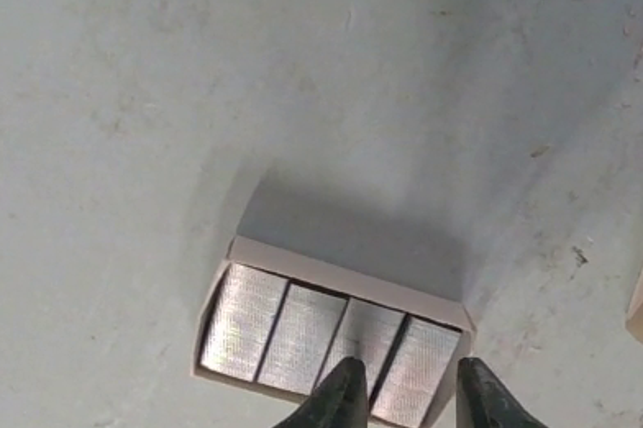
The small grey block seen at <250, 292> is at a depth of 14.7 centimeters.
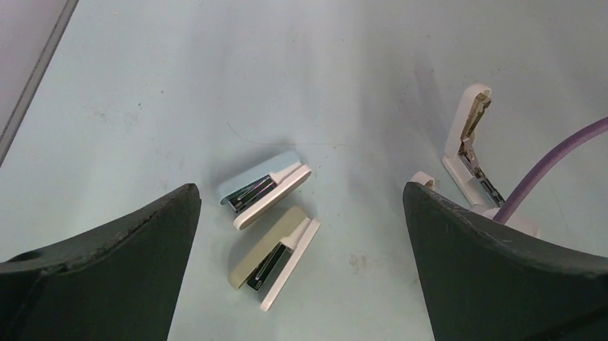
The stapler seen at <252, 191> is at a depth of 37.5 centimeters.
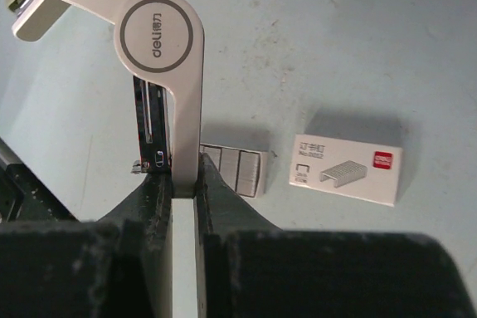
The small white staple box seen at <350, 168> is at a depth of 18.8 centimeters.
